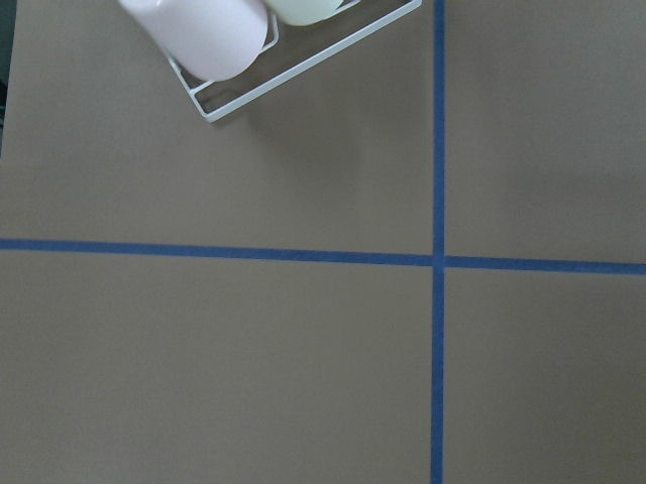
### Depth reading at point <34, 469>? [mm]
That's 379 mm.

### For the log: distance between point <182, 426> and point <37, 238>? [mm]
Straight line: 200 mm.

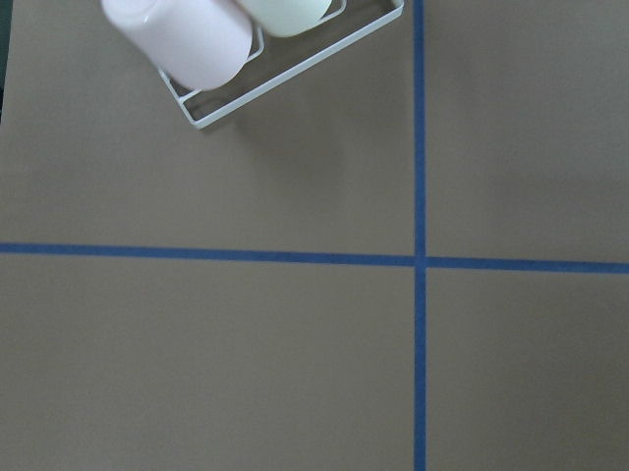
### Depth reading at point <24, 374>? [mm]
That's 403 mm.

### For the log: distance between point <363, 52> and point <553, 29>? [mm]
Straight line: 176 mm.

